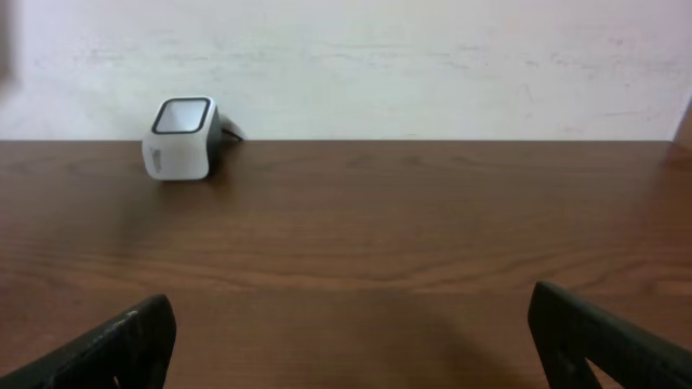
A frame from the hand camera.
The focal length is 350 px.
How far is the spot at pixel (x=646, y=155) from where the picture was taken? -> 0.547 m
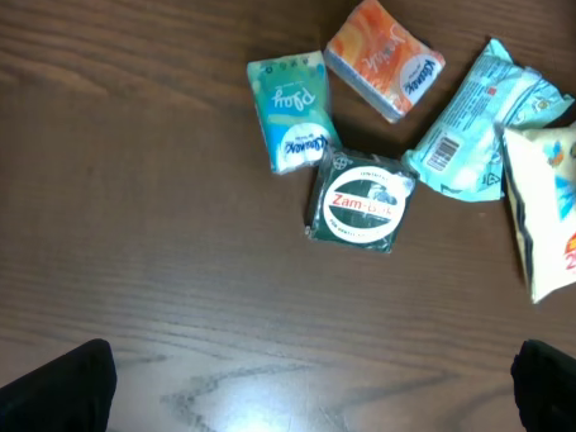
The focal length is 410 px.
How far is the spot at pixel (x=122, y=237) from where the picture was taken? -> 0.300 m
